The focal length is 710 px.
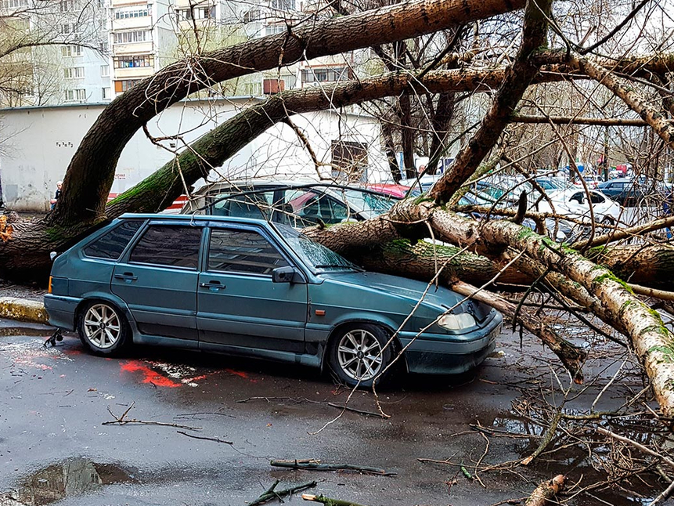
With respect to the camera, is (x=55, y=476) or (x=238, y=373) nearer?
(x=55, y=476)

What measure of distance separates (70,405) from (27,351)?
6.66 ft

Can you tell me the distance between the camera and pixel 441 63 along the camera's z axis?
28.5ft

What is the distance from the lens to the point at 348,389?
6.16 metres

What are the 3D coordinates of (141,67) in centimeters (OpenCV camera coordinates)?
(-1793, -1695, 6492)

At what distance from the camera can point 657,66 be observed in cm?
658

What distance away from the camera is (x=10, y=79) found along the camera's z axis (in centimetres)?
2694

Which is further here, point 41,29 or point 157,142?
point 41,29

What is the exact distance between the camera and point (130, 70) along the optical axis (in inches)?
2541

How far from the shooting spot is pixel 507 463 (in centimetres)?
469

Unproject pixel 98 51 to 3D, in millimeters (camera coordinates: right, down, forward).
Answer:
(-7107, -5996, 21082)

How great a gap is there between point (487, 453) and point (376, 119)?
5.12m

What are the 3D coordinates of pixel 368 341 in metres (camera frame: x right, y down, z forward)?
(0.27, 0.75, 6.08)

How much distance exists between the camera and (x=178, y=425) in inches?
208

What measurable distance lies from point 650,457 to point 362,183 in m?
5.19

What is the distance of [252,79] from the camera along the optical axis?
2946 centimetres

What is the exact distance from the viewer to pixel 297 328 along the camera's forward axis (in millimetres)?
6278

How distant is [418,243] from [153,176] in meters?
4.44

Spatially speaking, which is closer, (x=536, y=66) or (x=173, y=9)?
(x=536, y=66)

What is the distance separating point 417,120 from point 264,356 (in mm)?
9283

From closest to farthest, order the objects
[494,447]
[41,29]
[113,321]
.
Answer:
[494,447] < [113,321] < [41,29]

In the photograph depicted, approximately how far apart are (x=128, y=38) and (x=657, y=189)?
65.2 meters

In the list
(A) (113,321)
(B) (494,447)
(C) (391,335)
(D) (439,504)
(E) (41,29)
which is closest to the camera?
(D) (439,504)
